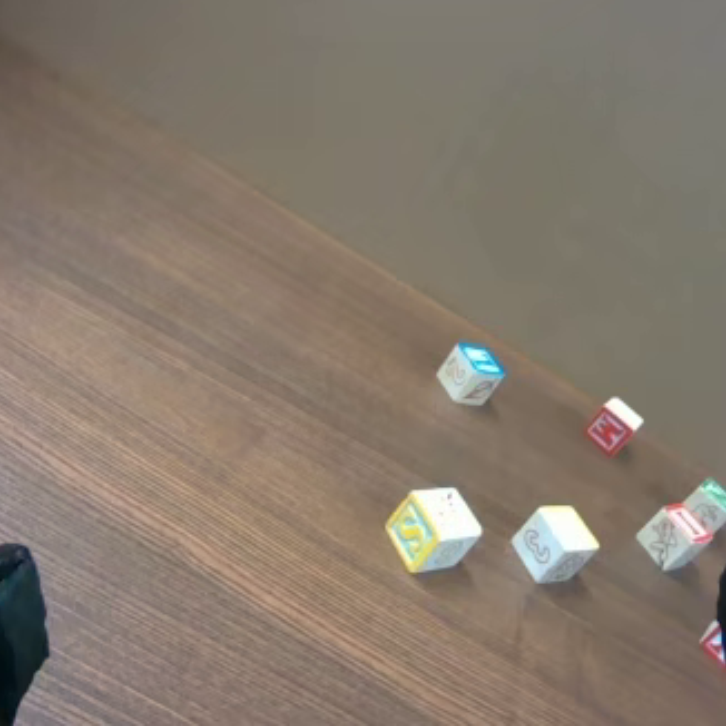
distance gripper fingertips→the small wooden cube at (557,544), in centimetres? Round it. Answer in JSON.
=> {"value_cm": 31}
